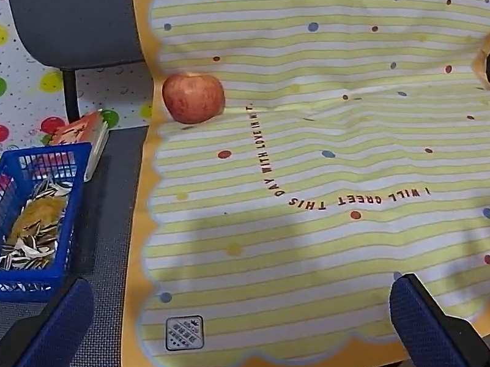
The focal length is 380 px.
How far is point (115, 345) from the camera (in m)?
0.263
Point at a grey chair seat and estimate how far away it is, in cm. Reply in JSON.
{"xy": [109, 249], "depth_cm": 33.7}
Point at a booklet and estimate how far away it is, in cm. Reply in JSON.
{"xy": [83, 129], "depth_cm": 44.8}
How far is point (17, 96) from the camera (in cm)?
59.3
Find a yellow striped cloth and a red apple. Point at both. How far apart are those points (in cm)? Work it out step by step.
Yellow striped cloth: at (328, 188), depth ~ 36.0 cm
Red apple: at (192, 98), depth ~ 47.2 cm
Difference across the image ~ 18.3 cm
Depth difference = 47.2 - 36.0 = 11.2 cm
Distance = sqrt(difference across the image**2 + depth difference**2) = sqrt(18.3**2 + 11.2**2) = 21.5 cm
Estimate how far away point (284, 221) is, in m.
0.341
